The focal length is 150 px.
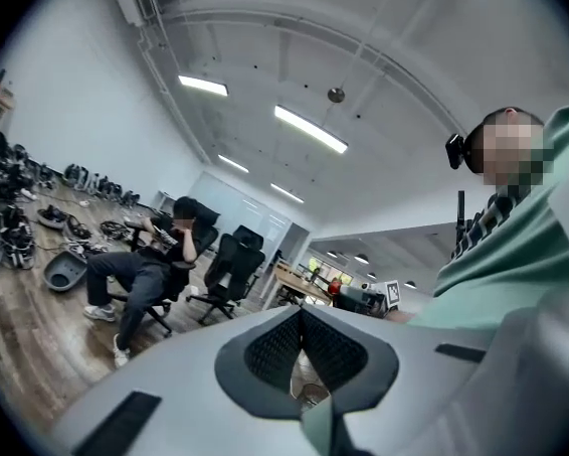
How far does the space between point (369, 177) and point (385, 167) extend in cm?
56.7

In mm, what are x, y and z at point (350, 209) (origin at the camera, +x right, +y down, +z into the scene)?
(1854, -517, 4042)

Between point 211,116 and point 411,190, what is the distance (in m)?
5.543

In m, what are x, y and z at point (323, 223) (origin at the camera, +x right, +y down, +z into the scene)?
(1.500, -0.156, 5.771)

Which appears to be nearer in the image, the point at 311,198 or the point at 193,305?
the point at 193,305

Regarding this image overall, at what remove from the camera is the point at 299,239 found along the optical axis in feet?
19.680

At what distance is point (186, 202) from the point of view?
3.528 ft

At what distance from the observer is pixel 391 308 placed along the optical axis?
28.2cm

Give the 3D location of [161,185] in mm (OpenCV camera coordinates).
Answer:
(-4039, -1371, 4212)

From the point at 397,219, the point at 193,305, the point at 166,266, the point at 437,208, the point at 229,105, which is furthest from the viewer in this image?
the point at 229,105

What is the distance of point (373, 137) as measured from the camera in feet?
7.383

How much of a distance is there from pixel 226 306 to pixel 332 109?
11.635 ft

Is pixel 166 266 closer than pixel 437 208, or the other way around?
pixel 166 266

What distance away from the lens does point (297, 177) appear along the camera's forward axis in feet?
17.212

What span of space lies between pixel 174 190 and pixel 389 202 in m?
6.524

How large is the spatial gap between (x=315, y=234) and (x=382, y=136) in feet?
13.461

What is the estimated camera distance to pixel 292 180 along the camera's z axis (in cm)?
557.5

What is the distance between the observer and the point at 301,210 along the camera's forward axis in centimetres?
574.0

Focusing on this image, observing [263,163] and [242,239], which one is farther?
[263,163]

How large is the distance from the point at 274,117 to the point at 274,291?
362.0 cm

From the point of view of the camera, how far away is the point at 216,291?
4.803 ft

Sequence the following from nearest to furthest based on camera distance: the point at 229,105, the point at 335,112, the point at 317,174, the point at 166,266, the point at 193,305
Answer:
the point at 166,266, the point at 193,305, the point at 335,112, the point at 229,105, the point at 317,174

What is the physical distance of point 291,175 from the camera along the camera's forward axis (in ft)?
17.564
